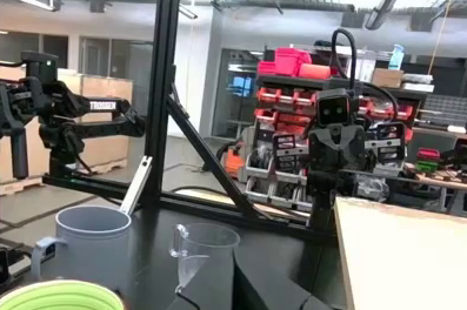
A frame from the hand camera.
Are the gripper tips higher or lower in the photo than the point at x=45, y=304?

higher

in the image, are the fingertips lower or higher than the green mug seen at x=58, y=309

higher

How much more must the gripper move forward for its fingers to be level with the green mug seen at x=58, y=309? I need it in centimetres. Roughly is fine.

14 centimetres

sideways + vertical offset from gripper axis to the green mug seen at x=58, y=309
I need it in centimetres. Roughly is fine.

11 centimetres to the left; 12 centimetres down

